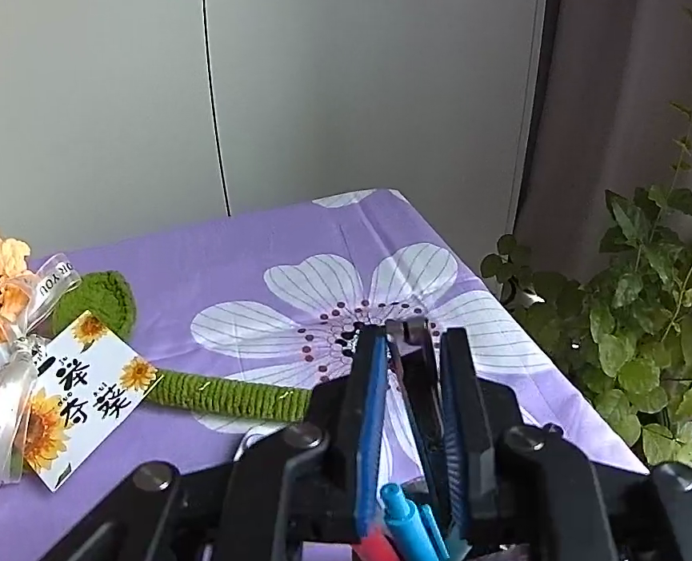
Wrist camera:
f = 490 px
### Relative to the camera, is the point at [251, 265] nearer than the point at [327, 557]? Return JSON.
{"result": false}

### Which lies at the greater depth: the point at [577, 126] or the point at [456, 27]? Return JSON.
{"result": "point at [577, 126]"}

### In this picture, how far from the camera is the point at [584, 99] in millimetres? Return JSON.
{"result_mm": 717}

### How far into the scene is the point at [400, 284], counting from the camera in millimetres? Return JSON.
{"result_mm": 399}

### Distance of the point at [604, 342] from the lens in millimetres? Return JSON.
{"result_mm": 439}

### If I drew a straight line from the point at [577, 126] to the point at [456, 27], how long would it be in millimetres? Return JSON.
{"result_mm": 287}

